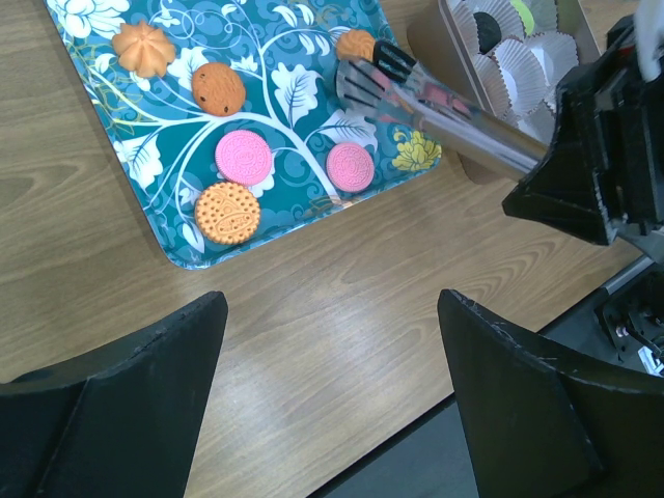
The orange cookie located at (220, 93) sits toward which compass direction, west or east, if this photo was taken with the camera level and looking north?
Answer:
west
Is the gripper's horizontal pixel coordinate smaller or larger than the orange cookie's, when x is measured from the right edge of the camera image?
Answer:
smaller
